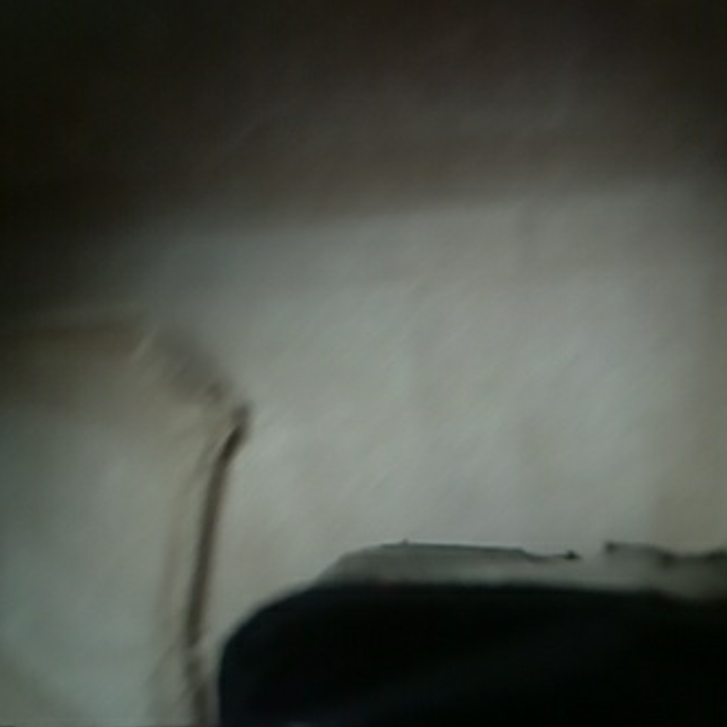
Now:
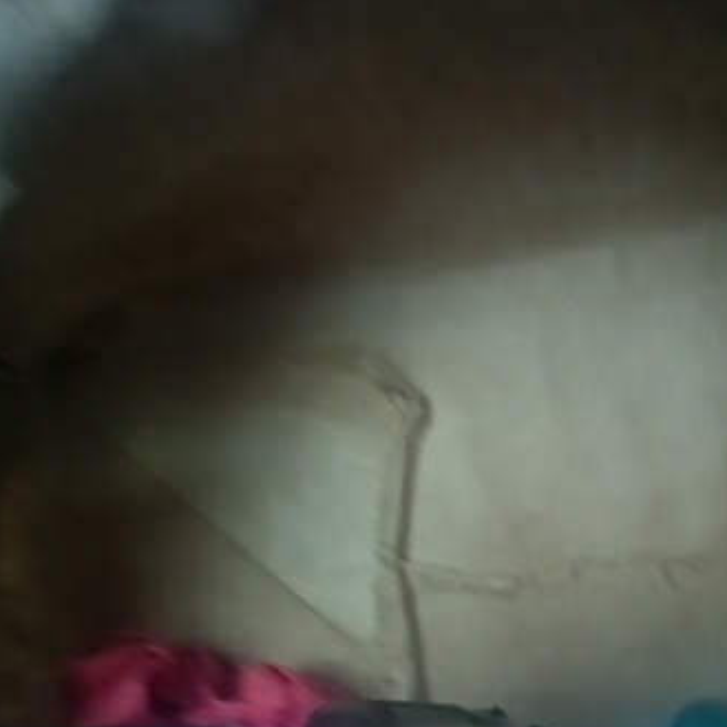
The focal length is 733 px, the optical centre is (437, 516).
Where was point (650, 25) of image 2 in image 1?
out of view
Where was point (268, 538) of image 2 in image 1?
[3, 600]
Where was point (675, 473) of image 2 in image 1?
[589, 526]
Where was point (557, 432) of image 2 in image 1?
[431, 461]
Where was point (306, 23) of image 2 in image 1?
out of view
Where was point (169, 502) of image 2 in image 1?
out of view
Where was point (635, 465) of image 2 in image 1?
[536, 511]
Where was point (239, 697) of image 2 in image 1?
out of view
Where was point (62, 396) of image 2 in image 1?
out of view
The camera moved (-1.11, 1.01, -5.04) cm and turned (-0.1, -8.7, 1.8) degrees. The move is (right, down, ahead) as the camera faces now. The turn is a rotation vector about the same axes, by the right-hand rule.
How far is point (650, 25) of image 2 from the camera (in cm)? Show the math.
Same point in image 1: out of view, so can't triangulate
Estimated depth ≈ 12.7 cm
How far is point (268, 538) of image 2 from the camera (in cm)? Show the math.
Same point in image 1: (3, 600)
Lens distortion: too large to triangulate
Estimated depth ≈ 17.5 cm
